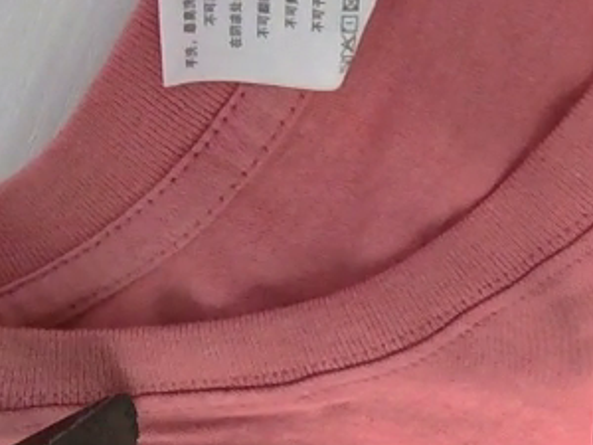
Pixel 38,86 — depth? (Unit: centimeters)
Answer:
Approx. 13.3 cm
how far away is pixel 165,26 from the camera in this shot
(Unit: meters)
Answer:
Approx. 0.117 m
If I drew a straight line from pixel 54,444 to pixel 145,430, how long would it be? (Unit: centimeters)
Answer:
Approx. 4.0 cm
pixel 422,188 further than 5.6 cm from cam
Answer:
Yes
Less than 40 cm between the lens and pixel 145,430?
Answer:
Yes
